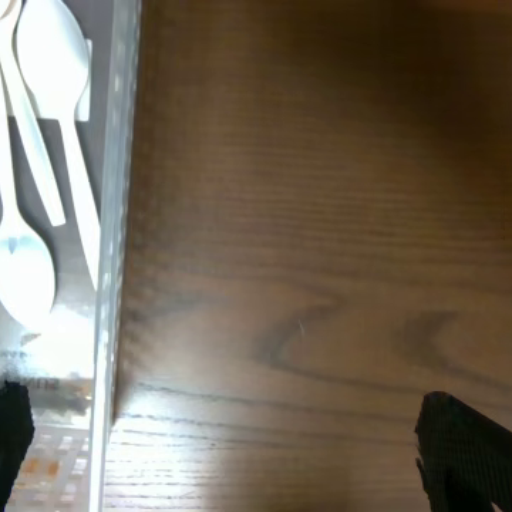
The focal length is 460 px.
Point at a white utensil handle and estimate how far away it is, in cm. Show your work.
Position in the image: (84, 199)
Edge pixels: (66, 118), (97, 267)
Apparent size = √((97 - 66)² + (267 - 118)²) = 152 px
Physical size ≈ 8.7 cm
Depth = focal length × physical size / apparent size = 460 × 8.7 / 152 = 26.3 cm
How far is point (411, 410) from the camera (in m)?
0.300
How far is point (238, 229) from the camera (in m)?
0.278
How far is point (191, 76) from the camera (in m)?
0.264
